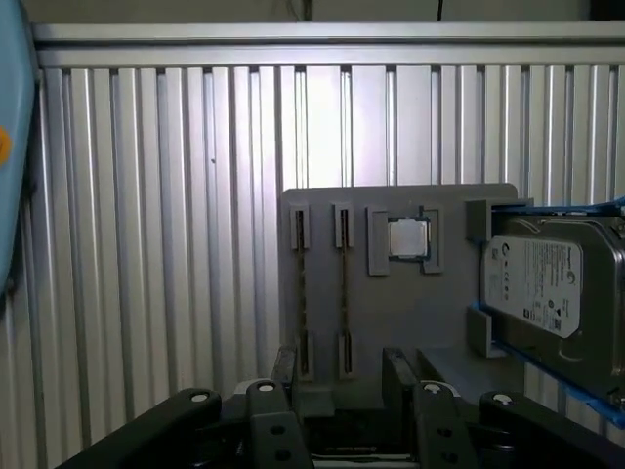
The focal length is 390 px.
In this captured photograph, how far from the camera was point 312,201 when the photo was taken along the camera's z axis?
0.326m

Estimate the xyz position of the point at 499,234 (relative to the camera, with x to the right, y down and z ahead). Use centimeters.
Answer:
(14.6, -0.4, 30.1)

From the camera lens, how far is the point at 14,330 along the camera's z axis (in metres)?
0.337

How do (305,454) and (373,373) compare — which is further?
(373,373)

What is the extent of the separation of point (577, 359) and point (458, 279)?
12.2 cm

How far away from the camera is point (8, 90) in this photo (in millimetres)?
293

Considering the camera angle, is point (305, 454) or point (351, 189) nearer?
point (305, 454)

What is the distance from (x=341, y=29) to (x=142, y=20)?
6.69 inches

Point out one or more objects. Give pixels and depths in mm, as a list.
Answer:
- grey holder [392,313]: 336 mm
- square processor chip [407,237]: 325 mm

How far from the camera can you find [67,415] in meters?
0.343

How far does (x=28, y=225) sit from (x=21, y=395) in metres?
0.152

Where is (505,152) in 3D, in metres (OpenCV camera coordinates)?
(0.170, -0.076, 0.339)

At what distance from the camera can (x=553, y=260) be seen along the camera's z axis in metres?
0.239

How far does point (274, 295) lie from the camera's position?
340 millimetres

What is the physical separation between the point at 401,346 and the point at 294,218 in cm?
14.7

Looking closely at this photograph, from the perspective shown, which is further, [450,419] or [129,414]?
[129,414]

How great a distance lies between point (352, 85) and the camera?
331 millimetres

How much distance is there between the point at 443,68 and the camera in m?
0.332
